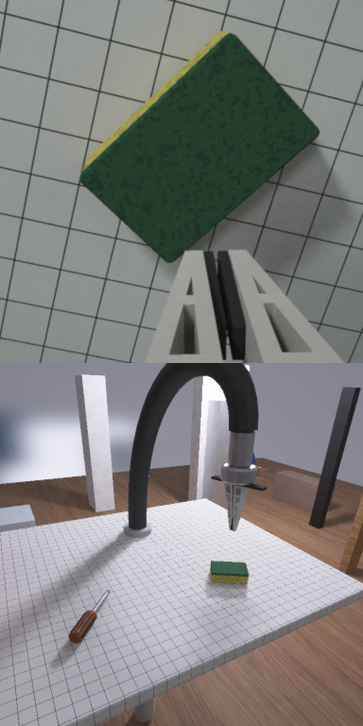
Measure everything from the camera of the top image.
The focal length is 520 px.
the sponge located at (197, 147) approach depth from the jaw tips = 0.098 m
